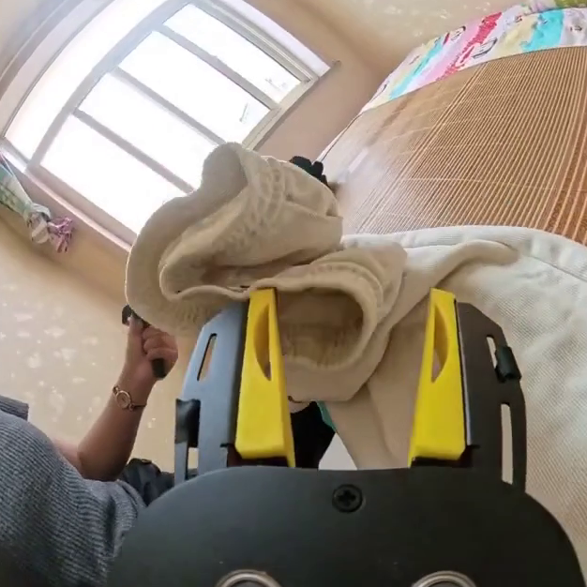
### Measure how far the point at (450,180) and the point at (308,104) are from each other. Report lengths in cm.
160.7

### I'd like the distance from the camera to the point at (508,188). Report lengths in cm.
26.1

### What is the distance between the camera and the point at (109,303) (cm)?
159.1

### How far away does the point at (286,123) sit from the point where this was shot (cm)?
156.5

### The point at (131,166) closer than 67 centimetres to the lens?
no

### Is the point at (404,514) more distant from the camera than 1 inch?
yes

